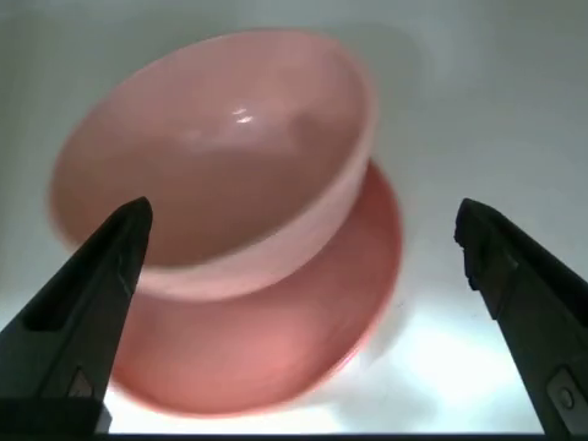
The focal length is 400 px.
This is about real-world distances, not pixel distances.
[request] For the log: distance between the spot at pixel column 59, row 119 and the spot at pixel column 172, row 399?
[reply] 26.1 cm
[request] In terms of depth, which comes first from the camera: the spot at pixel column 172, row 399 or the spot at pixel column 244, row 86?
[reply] the spot at pixel column 172, row 399
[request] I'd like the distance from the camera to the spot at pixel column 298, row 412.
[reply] 15.4 cm
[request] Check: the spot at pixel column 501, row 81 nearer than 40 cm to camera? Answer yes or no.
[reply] yes
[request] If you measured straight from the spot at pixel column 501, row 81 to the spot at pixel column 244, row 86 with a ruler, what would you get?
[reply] 14.0 cm
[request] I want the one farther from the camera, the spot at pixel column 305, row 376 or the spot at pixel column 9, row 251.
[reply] the spot at pixel column 9, row 251
